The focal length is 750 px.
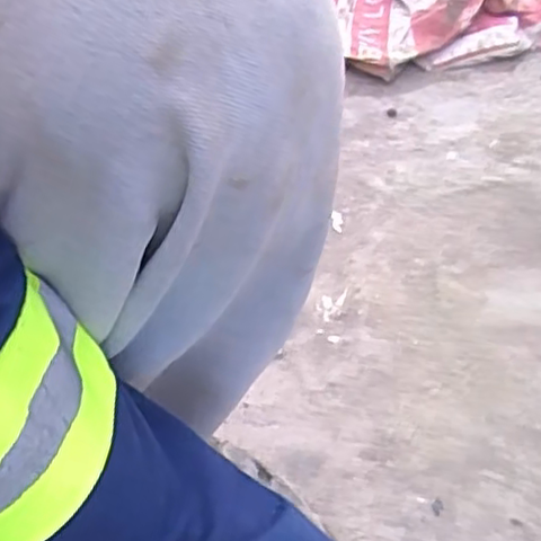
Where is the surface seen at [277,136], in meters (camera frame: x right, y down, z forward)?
(0.002, -0.034, 0.199)

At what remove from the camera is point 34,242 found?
21.1cm

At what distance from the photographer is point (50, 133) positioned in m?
0.176

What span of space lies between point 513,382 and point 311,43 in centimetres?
51.6

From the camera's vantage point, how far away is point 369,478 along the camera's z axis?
1.999 ft

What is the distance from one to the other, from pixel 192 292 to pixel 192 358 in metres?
0.104

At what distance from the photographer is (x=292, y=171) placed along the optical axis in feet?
0.694

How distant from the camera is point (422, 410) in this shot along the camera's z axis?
640mm

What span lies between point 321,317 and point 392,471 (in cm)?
16.1

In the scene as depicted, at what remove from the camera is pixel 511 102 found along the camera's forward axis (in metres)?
0.833

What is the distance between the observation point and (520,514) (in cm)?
58.2

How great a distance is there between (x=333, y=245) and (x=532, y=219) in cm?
19.8

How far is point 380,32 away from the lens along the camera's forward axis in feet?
2.887

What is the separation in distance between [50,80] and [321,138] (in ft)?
0.259

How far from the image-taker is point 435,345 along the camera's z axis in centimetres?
67.4

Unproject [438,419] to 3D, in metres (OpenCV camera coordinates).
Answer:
(0.144, 0.128, 0.633)

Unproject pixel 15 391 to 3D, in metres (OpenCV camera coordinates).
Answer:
(-0.067, 0.032, 0.197)

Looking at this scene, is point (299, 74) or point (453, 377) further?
point (453, 377)

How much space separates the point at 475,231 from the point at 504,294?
7.6 cm

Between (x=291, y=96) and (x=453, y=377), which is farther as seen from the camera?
(x=453, y=377)
